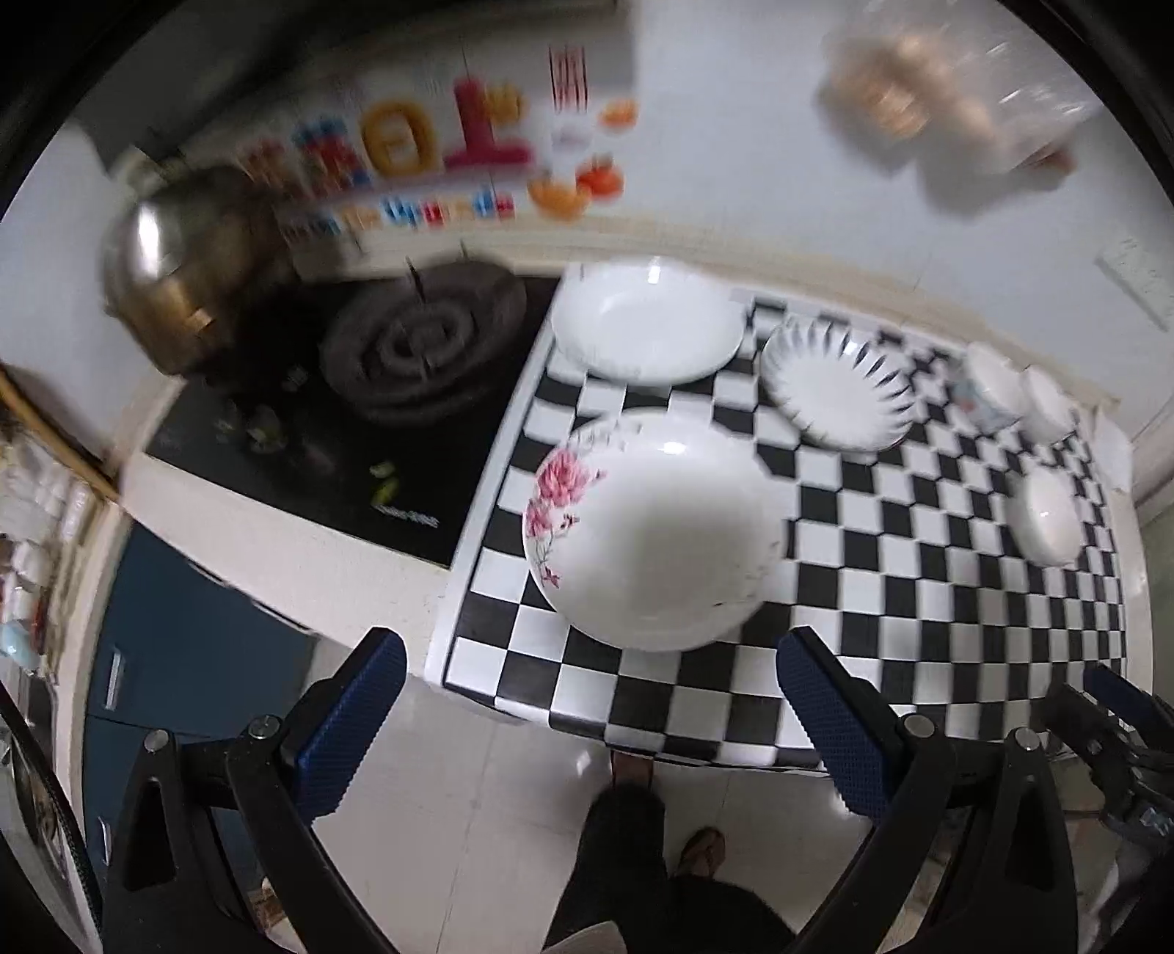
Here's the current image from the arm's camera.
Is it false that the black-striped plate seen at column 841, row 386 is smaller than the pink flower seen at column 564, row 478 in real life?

yes

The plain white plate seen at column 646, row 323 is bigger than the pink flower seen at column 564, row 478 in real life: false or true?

true

